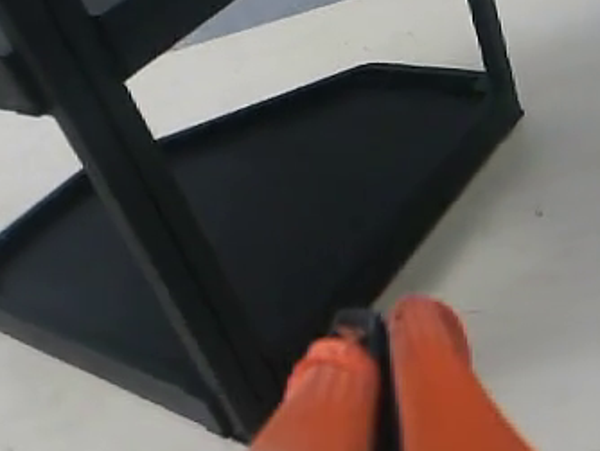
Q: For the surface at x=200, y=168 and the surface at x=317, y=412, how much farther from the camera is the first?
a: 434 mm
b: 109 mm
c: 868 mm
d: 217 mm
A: a
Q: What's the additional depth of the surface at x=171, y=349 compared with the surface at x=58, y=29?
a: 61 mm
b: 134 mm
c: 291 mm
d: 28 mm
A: b
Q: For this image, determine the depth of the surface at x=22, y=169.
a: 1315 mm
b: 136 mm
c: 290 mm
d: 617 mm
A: d
